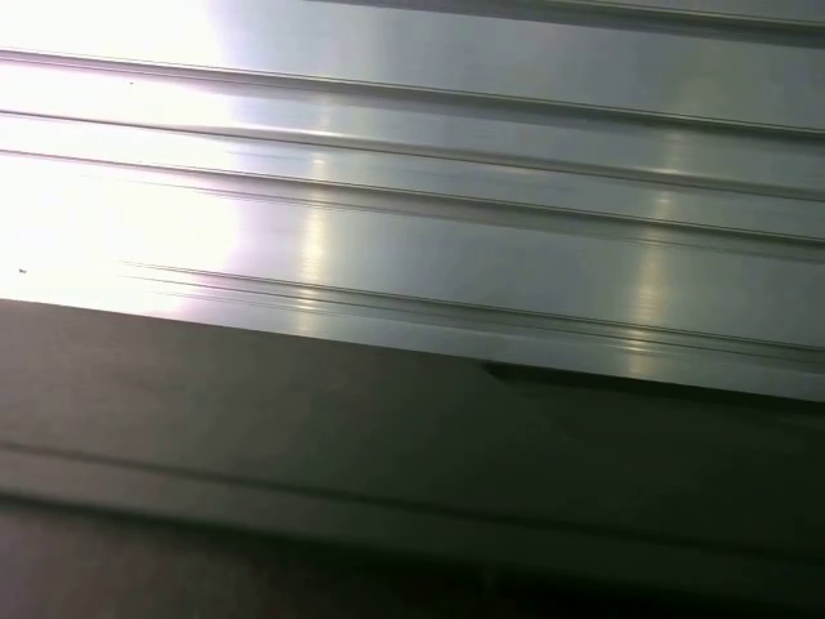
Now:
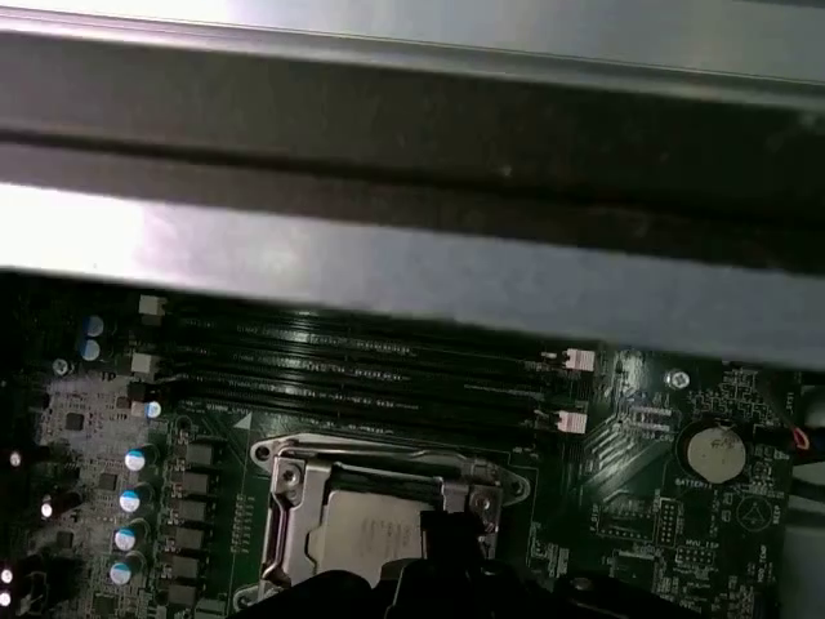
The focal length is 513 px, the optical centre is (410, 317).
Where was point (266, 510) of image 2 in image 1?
out of view
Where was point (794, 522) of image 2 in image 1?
out of view
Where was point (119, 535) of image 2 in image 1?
out of view
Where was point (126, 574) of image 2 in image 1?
out of view
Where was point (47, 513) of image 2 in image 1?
out of view
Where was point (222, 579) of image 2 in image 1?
out of view
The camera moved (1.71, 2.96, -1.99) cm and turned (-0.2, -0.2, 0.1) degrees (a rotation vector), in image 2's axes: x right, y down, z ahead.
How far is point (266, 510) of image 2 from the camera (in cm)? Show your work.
Same point in image 1: out of view, so can't triangulate
Depth ≈ 18.9 cm
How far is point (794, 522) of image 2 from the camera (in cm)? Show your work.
Same point in image 1: out of view, so can't triangulate
Depth ≈ 19.3 cm
